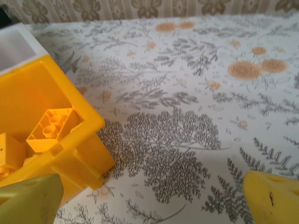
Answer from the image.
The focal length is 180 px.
Which way, and how far, should the hand shift sideways to be centered on the white bin at (16, 46)?
Left 0.192 meters.
How far does the white bin at (16, 46) lie from the point of view of this shot?
0.258 meters.
Give the vertical distance between the gripper's pointing direction and the white bin at (16, 46) in the hand-mounted camera view.
Up 0.047 meters.
